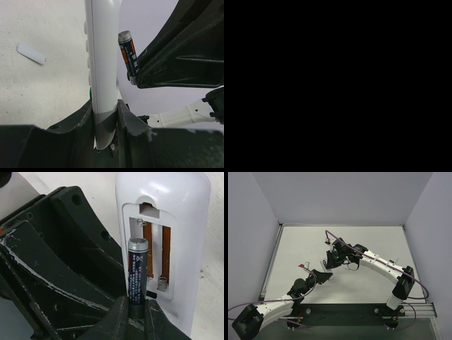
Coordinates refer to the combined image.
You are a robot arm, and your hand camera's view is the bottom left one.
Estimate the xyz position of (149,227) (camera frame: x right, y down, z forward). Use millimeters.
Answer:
(19, -14, 134)

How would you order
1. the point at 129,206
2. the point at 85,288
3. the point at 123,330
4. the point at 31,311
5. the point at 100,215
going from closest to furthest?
the point at 123,330 < the point at 129,206 < the point at 85,288 < the point at 31,311 < the point at 100,215

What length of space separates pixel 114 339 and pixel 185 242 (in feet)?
0.200

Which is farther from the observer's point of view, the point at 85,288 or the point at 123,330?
the point at 85,288

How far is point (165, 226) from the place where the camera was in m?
0.128

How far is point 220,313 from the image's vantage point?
326 mm

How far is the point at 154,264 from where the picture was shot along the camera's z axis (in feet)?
0.487

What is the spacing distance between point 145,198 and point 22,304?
0.118 m

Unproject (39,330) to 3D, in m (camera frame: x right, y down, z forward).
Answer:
(-0.052, 0.054, 0.203)

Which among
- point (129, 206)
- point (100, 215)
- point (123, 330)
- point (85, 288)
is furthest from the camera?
point (100, 215)

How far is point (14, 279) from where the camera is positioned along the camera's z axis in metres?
0.186

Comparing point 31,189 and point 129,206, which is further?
point 31,189

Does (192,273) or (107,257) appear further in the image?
(107,257)

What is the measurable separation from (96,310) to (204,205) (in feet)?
0.318

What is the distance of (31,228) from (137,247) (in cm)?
7.4

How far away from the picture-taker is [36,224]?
0.187 meters

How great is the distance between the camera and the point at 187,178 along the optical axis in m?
0.113

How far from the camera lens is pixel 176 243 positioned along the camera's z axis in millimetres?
126

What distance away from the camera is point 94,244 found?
0.194m

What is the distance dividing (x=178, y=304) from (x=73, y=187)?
0.107 m

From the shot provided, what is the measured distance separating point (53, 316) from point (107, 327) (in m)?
0.102

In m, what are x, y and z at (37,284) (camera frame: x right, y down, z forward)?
(-0.047, 0.018, 0.181)

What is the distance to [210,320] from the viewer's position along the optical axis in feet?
1.100
